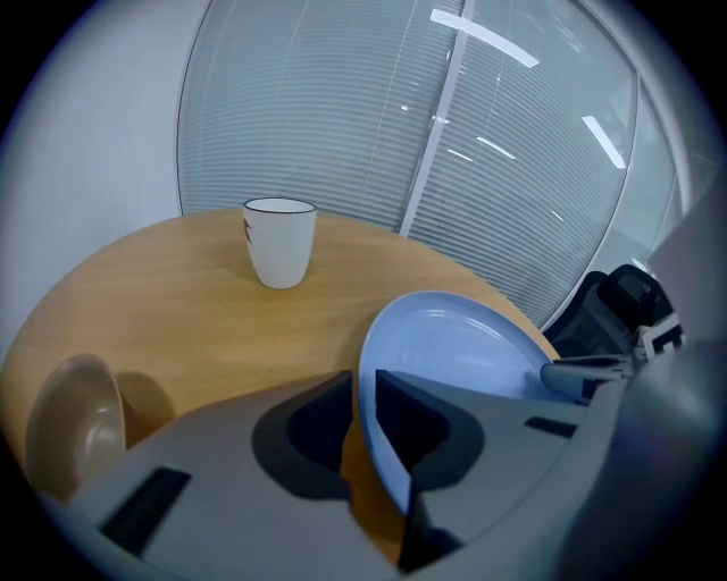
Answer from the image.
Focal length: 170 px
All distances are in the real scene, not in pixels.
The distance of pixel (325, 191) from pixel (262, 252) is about 461 millimeters.
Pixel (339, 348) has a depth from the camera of 153 millimeters.
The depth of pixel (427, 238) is 583 millimeters.
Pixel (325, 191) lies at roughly 519 millimeters from the camera.
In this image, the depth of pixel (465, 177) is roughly 445 millimeters.
